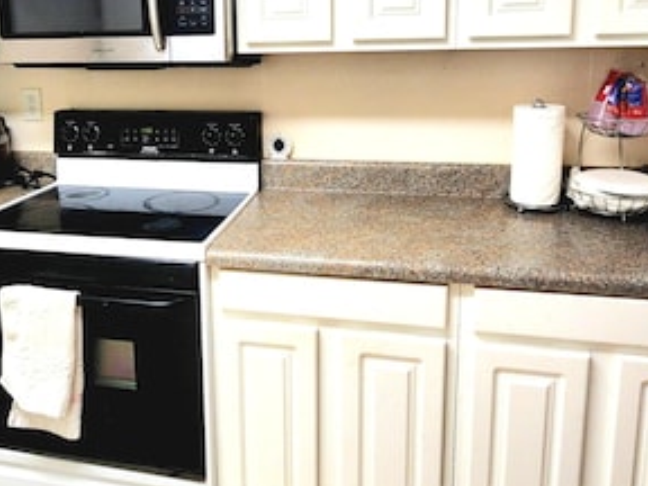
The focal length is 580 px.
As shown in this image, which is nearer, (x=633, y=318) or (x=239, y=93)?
(x=633, y=318)

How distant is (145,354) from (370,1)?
1.12 metres

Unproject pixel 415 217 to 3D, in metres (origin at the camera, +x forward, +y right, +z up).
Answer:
(1.72, 0.26, 0.09)

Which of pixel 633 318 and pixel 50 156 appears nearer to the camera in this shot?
pixel 633 318

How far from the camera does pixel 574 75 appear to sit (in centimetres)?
180

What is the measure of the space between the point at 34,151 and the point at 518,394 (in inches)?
71.6

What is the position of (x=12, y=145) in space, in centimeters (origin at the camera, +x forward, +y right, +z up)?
(214, -121, 39)

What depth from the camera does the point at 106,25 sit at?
63.1 inches

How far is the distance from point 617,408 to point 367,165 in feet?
3.08

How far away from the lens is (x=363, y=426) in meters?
1.57

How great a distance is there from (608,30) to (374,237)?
80 cm

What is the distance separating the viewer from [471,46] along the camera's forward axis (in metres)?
1.56

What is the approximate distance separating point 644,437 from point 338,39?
120cm

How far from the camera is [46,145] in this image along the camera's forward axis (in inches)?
83.9

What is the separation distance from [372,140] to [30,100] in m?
1.30

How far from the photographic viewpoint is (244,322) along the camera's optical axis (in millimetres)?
1518

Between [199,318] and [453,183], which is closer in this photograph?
[199,318]

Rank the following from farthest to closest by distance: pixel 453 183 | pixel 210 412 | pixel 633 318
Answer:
pixel 453 183 → pixel 210 412 → pixel 633 318

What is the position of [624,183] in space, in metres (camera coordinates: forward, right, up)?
(1.66, 0.81, 0.18)

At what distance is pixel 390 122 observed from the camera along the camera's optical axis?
75.3 inches

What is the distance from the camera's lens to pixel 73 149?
6.58 feet

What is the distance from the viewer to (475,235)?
158cm

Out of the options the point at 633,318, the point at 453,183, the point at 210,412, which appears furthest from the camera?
the point at 453,183
